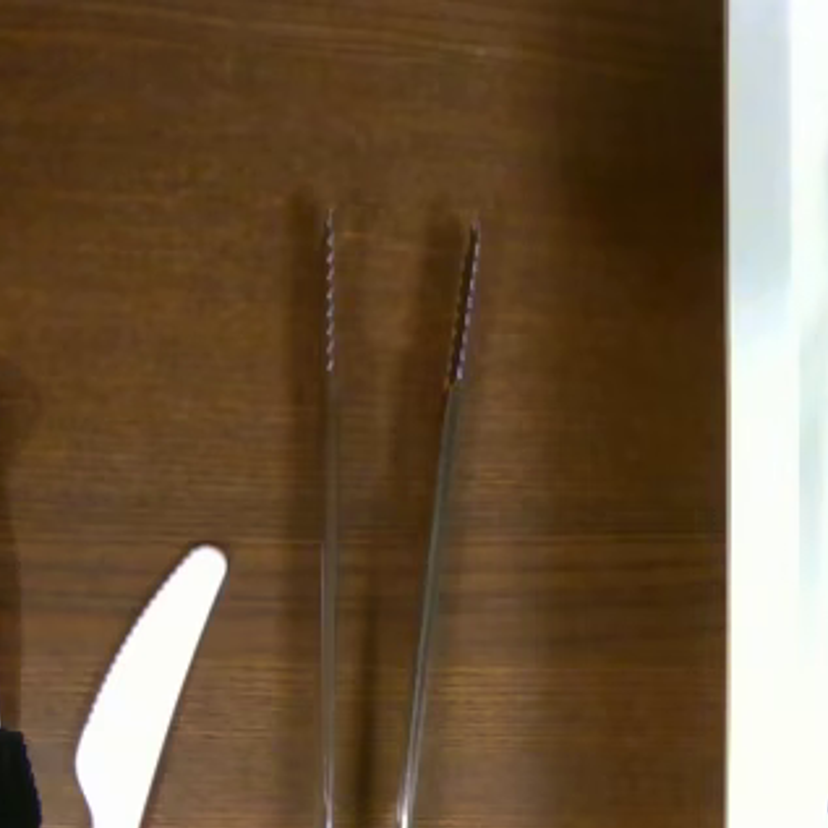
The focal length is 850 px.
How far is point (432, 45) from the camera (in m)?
0.249
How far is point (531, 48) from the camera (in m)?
0.251
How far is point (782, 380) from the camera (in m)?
0.204
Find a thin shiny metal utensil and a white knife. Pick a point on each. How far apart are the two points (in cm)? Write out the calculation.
Thin shiny metal utensil: at (471, 262), depth ≈ 24.8 cm
White knife: at (121, 743), depth ≈ 23.7 cm
Difference in the image plane ≈ 16.9 cm
Depth difference = 24.8 - 23.7 = 1.1 cm
Distance = sqrt(difference in the image plane^2 + depth difference^2) = sqrt(16.9^2 + 1.1^2) = 16.9 cm
